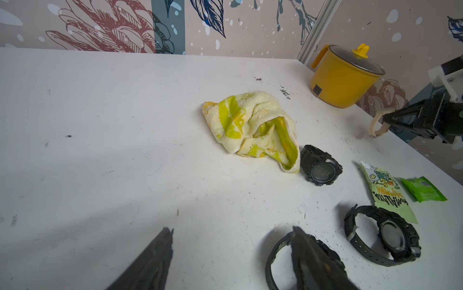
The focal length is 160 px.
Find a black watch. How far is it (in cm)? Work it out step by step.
Pixel: (399, 238)
Endpoints: (373, 262), (391, 212)
Size in pixels = √((391 - 373)² + (262 - 212)²) = 53 px
Physical size ≈ 7.5 cm
Depth = focal length × physical size / size in pixels = 160 × 7.5 / 53 = 22.6 cm
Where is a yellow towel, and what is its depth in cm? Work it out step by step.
Pixel: (249, 124)
Endpoints: (244, 156), (266, 93)
Size in pixels = √((266 - 244)² + (156 - 93)²) = 67 px
Physical size ≈ 12.5 cm
Depth = focal length × physical size / size in pixels = 160 × 12.5 / 67 = 29.9 cm
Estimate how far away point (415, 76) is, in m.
0.495
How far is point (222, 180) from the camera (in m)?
0.255
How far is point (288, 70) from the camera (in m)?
0.635
